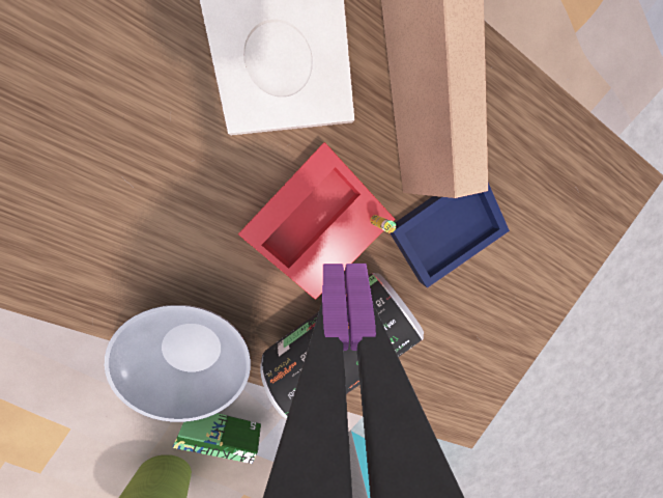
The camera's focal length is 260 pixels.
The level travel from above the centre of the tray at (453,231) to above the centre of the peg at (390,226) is 3 inches.
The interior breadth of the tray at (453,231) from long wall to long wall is 2 inches.
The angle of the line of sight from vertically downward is 17 deg.
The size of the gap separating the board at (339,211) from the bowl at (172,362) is 2 inches.
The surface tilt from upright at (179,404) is 43 deg.
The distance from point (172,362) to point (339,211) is 8 inches.
